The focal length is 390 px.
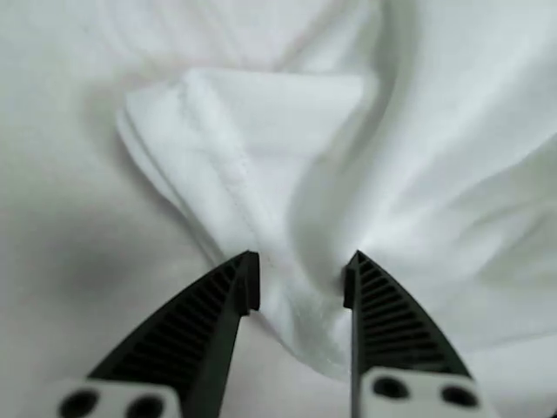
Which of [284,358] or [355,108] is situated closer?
[355,108]

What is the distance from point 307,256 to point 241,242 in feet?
0.081

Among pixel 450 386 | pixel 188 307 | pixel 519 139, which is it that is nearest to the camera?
pixel 450 386

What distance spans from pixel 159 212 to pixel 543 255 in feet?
0.473

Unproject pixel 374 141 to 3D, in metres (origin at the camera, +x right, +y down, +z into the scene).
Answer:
(0.034, -0.020, 0.127)

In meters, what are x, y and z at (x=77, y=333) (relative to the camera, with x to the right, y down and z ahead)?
(-0.068, 0.046, 0.140)

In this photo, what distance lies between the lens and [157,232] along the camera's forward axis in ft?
0.447

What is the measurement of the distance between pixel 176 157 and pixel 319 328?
0.277 ft

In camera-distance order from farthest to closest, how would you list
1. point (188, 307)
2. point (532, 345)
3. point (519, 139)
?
point (532, 345)
point (519, 139)
point (188, 307)

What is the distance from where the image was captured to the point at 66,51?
0.358 ft

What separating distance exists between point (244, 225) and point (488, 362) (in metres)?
0.134

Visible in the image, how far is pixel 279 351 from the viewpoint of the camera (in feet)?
0.534

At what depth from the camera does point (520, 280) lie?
0.156 metres

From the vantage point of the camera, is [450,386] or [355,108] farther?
[355,108]

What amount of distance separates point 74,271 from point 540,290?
0.174 m

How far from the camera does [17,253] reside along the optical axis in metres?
0.126

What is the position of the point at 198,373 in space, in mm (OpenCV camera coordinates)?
(-14, 34, 80)

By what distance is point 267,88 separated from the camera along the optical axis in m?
0.114

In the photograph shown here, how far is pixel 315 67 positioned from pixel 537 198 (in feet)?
0.316

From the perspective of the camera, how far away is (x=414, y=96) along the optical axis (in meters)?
0.122

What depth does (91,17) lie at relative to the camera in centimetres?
10.8

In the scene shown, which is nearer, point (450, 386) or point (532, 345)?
point (450, 386)

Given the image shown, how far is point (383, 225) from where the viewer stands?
0.455 ft
